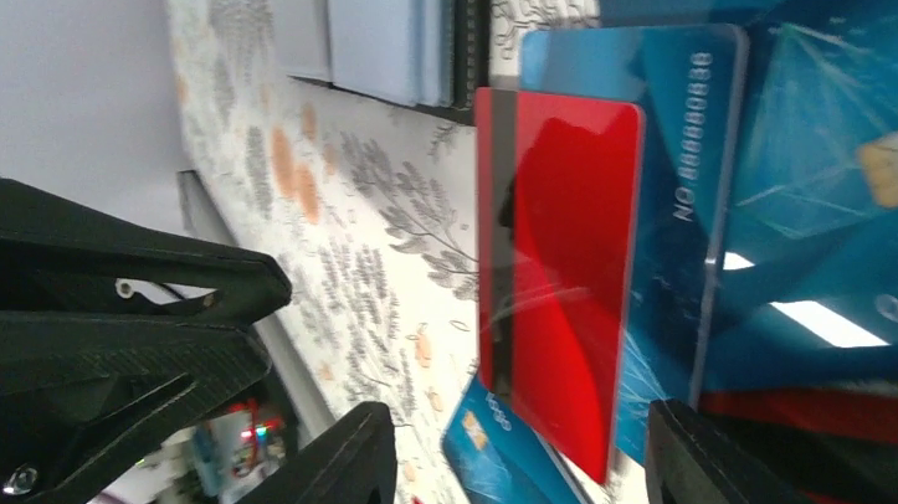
Estimate how far the red credit card located at (559, 142) sits to the left or right of the gripper tips. Measure in mm. A rough figure will do. Positive means right.
=> 6
To aim straight at the red credit card located at (559, 142), how far up or down in the gripper frame should the gripper travel in mm? A rough figure will do. Positive means up.
=> 42
How far ahead, along the approach direction, is the red credit card located at (559, 142) from the gripper fingers in mm? A rough figure will do.
=> 39
